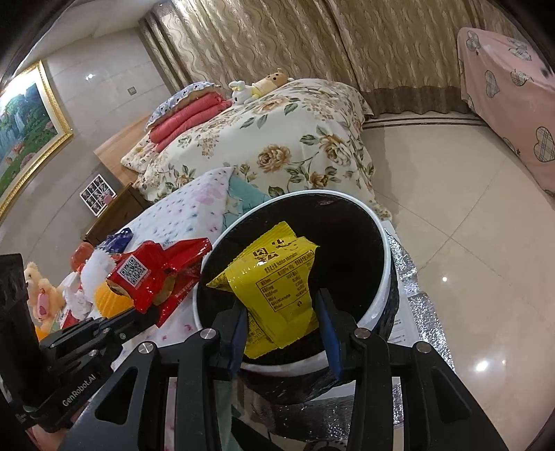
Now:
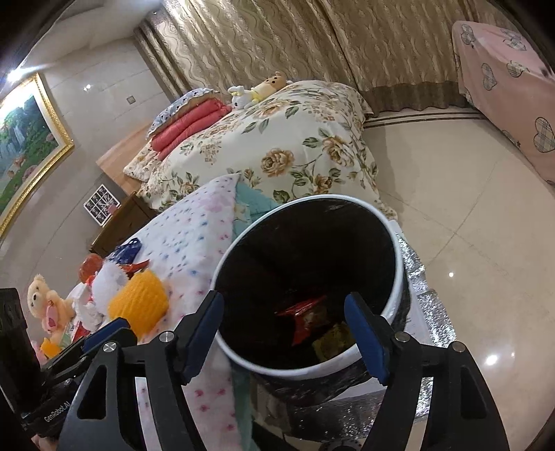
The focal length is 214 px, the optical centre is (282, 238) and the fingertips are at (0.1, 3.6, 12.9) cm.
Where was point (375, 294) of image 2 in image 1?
[363, 293]
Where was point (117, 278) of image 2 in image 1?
[106, 266]
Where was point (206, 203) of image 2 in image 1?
[198, 195]
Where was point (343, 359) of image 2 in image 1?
[322, 358]
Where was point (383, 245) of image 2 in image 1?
[372, 242]
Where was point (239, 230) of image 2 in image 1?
[229, 223]
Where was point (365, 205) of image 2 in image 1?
[356, 201]
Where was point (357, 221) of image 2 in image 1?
[347, 218]
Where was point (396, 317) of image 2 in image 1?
[383, 317]
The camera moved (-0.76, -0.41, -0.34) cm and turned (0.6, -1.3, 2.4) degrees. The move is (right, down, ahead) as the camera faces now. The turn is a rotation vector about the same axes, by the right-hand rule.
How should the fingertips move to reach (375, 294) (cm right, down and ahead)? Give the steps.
In image 1: (363, 293)
Lens distortion: small
With the camera's turn undone = (363, 293) rotated by (-0.6, 1.3, -2.4) degrees = (371, 292)
Parallax in x = 371 - 375 = -4 px, too small to triangulate
Depth: about 22.0 cm
Right of the camera: about 10.5 cm
Down from the camera: about 6.3 cm
Offset = (right, down, depth) - fingertips = (10.5, 6.3, 22.0) - (0.1, 3.6, 12.9) = (10.4, 2.7, 9.1) cm
Between the fingers? no
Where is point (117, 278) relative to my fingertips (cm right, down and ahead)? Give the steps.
In image 1: (106, 266)
Lens distortion: too large to triangulate
Depth: about 22.6 cm
Right of the camera: about -22.6 cm
Down from the camera: about 5.5 cm
Offset = (right, down, depth) - fingertips = (-22.6, 5.5, 22.6) - (0.1, 3.6, 12.9) = (-22.7, 1.9, 9.7) cm
Between the fingers? no
